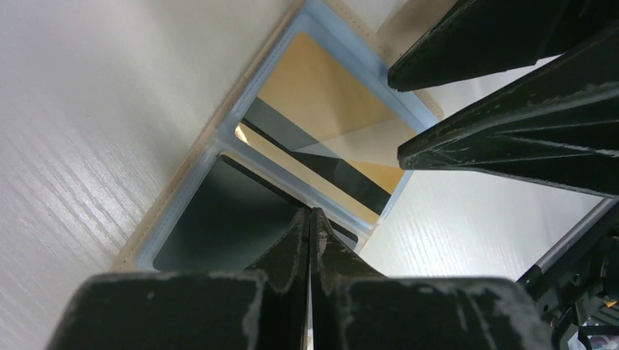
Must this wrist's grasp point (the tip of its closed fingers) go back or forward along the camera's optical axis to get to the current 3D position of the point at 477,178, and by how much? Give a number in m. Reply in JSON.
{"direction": "forward", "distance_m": 0.057}

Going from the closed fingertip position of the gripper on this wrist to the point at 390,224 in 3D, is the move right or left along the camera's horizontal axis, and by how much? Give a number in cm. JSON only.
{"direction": "right", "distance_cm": 4.6}

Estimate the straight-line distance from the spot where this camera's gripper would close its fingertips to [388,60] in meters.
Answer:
0.088

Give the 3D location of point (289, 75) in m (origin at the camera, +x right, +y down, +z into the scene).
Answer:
(-0.011, -0.044, 0.138)

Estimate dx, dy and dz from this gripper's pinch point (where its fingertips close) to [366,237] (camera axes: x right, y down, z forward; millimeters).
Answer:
(31, 15, 25)

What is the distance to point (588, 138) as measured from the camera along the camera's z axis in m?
0.096

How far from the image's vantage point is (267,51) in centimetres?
13.9

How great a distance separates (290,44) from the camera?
13.8 cm

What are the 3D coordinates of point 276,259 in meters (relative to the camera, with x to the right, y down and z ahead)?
(-0.010, 0.023, 0.085)

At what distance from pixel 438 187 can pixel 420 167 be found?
0.076 meters

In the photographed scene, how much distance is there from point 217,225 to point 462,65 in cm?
12.6

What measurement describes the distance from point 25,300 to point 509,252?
279mm

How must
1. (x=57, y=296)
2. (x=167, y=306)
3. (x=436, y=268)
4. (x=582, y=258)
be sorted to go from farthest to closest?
(x=582, y=258) → (x=436, y=268) → (x=57, y=296) → (x=167, y=306)

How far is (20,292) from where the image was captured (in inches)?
4.60

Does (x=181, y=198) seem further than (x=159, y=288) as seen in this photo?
Yes

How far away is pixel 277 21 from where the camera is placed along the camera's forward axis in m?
0.139

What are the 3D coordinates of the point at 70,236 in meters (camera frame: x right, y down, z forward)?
(-0.094, 0.023, 0.120)

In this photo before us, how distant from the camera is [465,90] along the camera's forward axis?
0.620ft

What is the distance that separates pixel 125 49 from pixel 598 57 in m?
0.148

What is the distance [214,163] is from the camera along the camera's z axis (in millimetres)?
133

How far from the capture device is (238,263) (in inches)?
5.62

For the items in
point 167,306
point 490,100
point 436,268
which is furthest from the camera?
point 436,268

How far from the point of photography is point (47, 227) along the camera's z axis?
4.60 inches

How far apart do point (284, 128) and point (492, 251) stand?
7.10 inches

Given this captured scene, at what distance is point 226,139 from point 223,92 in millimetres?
20

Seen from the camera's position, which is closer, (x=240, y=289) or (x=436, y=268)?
(x=240, y=289)

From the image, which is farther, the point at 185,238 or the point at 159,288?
the point at 185,238
